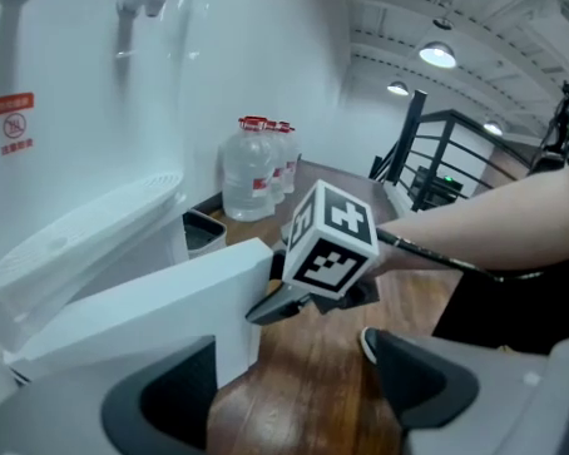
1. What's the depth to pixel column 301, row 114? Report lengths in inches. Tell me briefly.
That's 71.0 inches.
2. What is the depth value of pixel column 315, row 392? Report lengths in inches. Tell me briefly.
Roughly 14.0 inches from the viewpoint.
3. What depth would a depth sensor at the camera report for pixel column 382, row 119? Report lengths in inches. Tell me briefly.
Roughly 145.1 inches from the viewpoint.
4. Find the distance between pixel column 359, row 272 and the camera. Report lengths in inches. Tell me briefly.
I'd estimate 5.9 inches.
